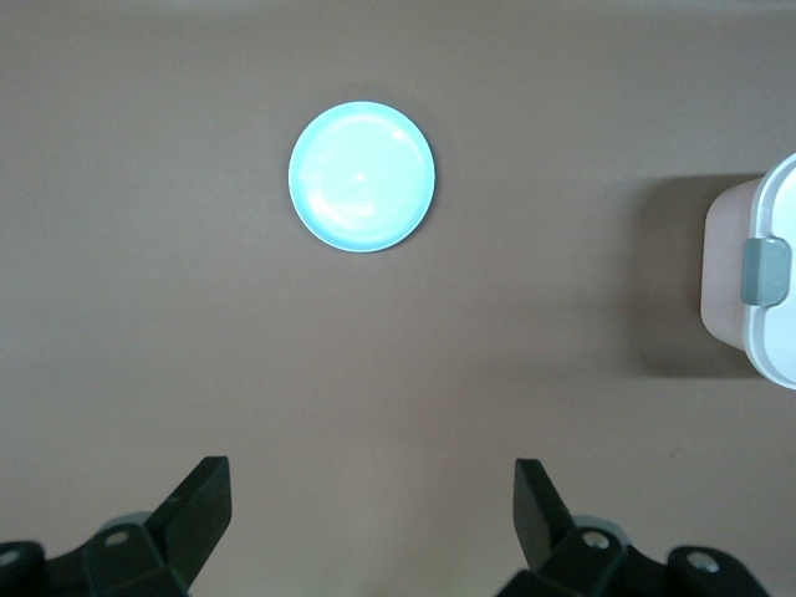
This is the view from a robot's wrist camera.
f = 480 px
Give your best guess for how wide the glossy round light-blue plate is. Give it in cm. -> 18.6
What depth would a depth sensor at the camera report for the glossy round light-blue plate in cm? -> 61.8
From where this photo was taken, how far away is the white lidded box in cm? -> 45.6
Between the white lidded box at (763, 280) and the glossy round light-blue plate at (362, 177), how far is it in cm? -> 45.0
